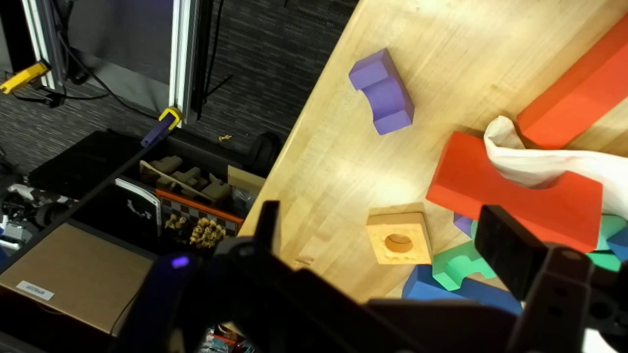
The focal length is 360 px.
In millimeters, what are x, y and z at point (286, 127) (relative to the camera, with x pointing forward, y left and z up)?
(1643, 129, 226)

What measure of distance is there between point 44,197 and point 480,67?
5.634 feet

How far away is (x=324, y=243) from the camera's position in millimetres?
580

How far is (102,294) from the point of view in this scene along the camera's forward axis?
1.11 m

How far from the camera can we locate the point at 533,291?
92 mm

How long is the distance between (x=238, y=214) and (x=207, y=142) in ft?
1.44

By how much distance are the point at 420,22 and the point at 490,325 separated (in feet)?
1.07

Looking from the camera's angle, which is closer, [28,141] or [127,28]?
[127,28]

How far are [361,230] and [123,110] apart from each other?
174.4 cm

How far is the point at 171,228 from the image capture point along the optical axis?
1508 mm

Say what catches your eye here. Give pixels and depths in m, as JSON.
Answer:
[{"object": "blue block", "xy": [485, 294], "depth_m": 0.517}, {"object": "green block", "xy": [460, 264], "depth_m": 0.494}, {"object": "yellow block", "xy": [392, 228], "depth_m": 0.495}, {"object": "red block", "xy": [505, 189], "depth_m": 0.356}, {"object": "purple block", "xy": [384, 93], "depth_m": 0.378}]

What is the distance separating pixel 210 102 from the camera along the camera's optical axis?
1682 mm

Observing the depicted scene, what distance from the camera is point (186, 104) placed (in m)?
0.59

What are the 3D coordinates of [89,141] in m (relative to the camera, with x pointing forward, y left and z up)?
(1.824, 1.142, 0.178)

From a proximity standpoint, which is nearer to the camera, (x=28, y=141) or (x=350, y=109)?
(x=350, y=109)

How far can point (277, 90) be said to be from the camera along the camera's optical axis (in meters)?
1.55

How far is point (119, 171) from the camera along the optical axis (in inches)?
58.17

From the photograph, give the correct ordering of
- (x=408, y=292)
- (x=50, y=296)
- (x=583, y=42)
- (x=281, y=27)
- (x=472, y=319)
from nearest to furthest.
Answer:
(x=472, y=319) → (x=583, y=42) → (x=408, y=292) → (x=50, y=296) → (x=281, y=27)
